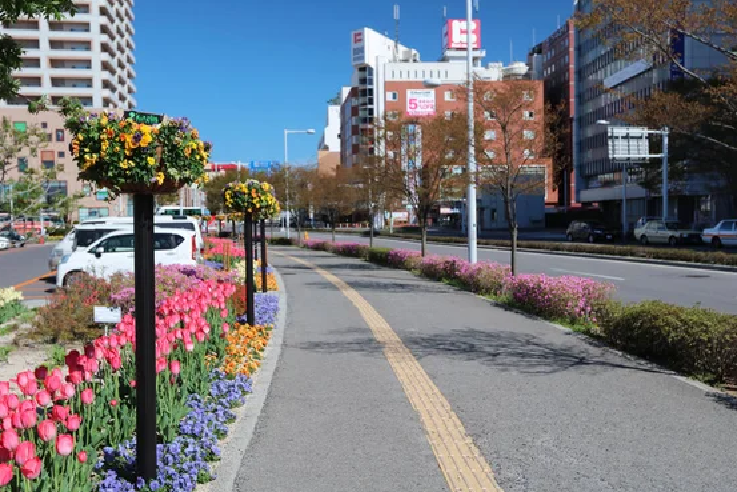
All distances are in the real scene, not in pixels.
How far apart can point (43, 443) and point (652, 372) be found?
588 cm

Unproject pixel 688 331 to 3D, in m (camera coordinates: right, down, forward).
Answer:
(3.36, 0.89, 7.45)

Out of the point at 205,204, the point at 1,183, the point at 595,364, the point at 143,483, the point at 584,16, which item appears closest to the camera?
the point at 143,483

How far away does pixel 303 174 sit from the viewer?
5080cm

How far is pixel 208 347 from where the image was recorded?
295 inches

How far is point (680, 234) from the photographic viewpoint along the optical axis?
124 feet

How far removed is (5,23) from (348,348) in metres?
5.29

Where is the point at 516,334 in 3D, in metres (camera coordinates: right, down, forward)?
(2.08, 1.24, 10.03)

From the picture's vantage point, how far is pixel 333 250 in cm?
3580

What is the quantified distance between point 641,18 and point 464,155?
1012 centimetres

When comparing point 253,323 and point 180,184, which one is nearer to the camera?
point 180,184

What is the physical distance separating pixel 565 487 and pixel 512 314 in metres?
7.90

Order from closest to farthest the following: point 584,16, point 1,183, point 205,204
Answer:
point 584,16 < point 1,183 < point 205,204

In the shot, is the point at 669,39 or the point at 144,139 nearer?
the point at 144,139

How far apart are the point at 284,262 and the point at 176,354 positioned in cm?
2314

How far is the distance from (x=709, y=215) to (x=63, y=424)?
191ft

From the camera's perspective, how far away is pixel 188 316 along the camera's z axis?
6.73 metres

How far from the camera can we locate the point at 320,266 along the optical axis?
87.7 ft

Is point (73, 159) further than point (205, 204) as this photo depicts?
No

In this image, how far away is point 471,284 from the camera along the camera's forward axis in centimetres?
1634

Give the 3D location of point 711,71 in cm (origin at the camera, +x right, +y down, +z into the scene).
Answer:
(524, -267, 1084)

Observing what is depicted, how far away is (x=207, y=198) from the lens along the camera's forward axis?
70240 millimetres

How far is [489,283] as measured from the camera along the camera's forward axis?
1529cm
